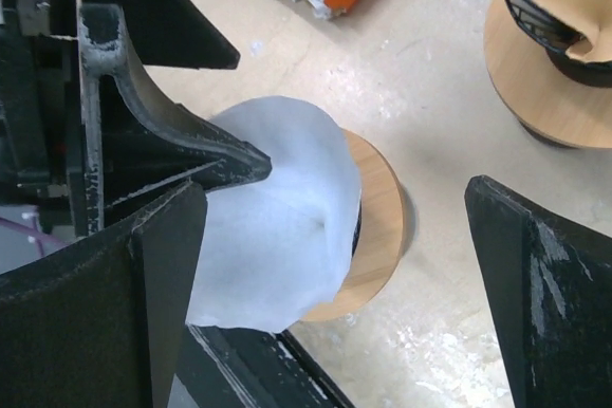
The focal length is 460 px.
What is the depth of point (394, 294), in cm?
39.6
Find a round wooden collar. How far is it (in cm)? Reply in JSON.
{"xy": [382, 235], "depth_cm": 26.0}
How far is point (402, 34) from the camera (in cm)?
41.4
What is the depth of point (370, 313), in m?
0.402
